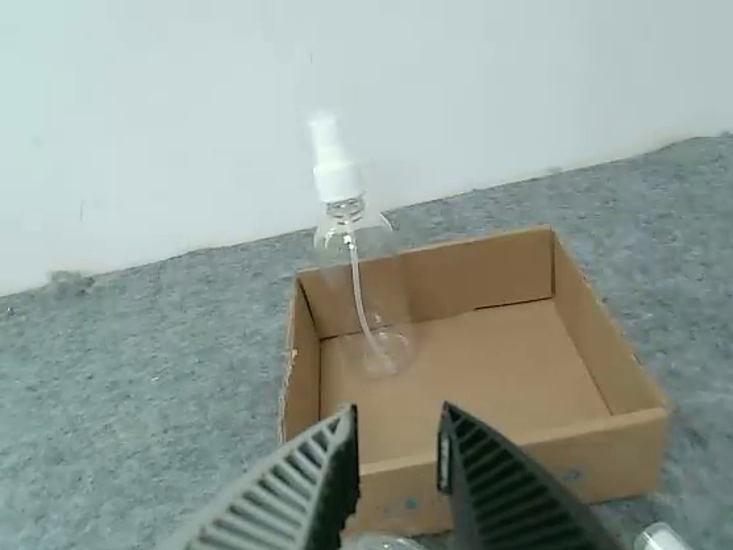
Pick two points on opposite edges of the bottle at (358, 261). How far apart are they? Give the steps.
Actual size ≈ 15.2 cm
Endpoints: (328, 113), (382, 375)
Size in pixels = √((382 − 328)² + (375 − 113)²) = 268 px
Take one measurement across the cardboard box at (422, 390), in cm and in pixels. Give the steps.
Actual size ≈ 16.6 cm
Endpoints: (284, 416), (631, 351)
Size in pixels = √((631 − 284)² + (416 − 351)²) = 353 px
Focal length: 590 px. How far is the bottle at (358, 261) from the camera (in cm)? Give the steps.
Distance from the camera = focal length × actual size / size in pixels = 590 × 15.2 / 268 = 33.5 cm
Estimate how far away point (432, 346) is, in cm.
37.4
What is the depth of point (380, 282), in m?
0.329
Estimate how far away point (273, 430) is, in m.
0.341
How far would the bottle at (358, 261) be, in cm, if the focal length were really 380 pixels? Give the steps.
Distance from the camera = focal length × actual size / size in pixels = 380 × 15.2 / 268 = 21.6 cm
